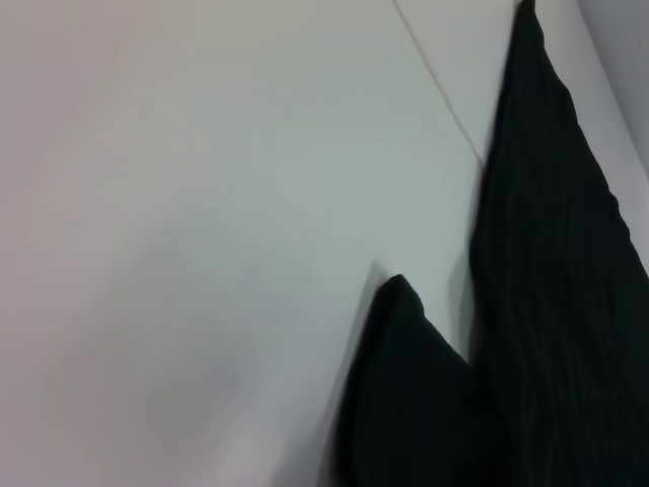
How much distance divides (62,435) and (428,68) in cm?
28.9

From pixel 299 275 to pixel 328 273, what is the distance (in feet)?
0.06

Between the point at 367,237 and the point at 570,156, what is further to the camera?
the point at 570,156

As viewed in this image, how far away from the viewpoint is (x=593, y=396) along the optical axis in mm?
438

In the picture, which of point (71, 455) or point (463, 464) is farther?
point (463, 464)

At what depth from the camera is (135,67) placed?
6.83 inches

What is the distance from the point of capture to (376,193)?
0.881 feet

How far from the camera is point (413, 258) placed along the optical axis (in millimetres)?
281

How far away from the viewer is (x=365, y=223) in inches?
10.03

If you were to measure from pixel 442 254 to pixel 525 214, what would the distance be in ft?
0.46

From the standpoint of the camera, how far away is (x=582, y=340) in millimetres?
452

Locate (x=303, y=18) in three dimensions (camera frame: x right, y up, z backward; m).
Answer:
(-0.006, 0.094, -0.255)

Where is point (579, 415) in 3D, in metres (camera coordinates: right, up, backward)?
(0.169, -0.108, -0.402)

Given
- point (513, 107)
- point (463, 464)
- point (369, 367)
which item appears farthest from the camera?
point (513, 107)

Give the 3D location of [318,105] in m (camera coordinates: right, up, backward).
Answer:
(0.001, 0.057, -0.249)

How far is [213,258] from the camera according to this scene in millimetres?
179

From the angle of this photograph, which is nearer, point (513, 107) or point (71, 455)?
point (71, 455)

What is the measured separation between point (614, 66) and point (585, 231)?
0.46 metres

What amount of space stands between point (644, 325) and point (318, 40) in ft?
1.73

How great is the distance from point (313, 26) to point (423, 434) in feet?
0.57

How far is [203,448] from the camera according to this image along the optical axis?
0.16 meters

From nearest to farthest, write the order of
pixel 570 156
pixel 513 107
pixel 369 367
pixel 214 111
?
pixel 214 111
pixel 369 367
pixel 513 107
pixel 570 156

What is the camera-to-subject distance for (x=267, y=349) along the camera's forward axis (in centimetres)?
18.8
